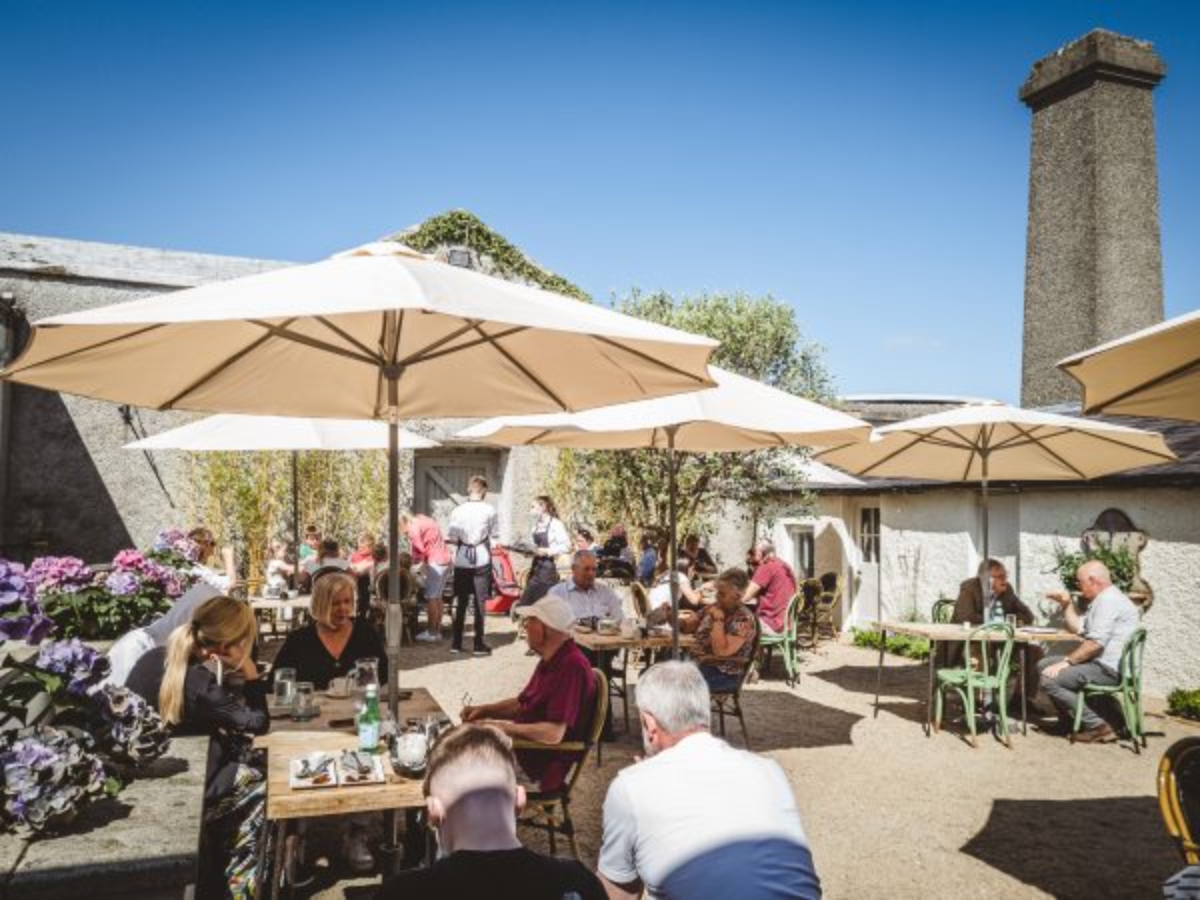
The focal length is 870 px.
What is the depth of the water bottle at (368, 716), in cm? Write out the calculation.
Endpoints: (368, 683), (368, 751)
Actual size ≈ 26.4 cm
Size in pixels = 751 − 683 = 68 px
Distance = focal length × actual size ÷ size in pixels = 870 × 26.4 ÷ 68 = 337.8 cm
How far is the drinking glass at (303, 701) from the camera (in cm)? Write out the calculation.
Endpoints: (305, 682), (305, 720)
Actual size ≈ 17.7 cm
Size in pixels = 720 − 682 = 38 px
Distance = focal length × actual size ÷ size in pixels = 870 × 17.7 ÷ 38 = 405.2 cm
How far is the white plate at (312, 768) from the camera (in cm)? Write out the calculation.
Endpoints: (288, 770), (337, 770)
Actual size ≈ 17.0 cm
Size in pixels = 337 − 288 = 49 px
Distance = focal length × actual size ÷ size in pixels = 870 × 17.0 ÷ 49 = 301.8 cm
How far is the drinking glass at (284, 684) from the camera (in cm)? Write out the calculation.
Endpoints: (285, 667), (283, 706)
Actual size ≈ 18.7 cm
Size in pixels = √((285 − 283)² + (706 − 667)²) = 39 px
Distance = focal length × actual size ÷ size in pixels = 870 × 18.7 ÷ 39 = 417.2 cm
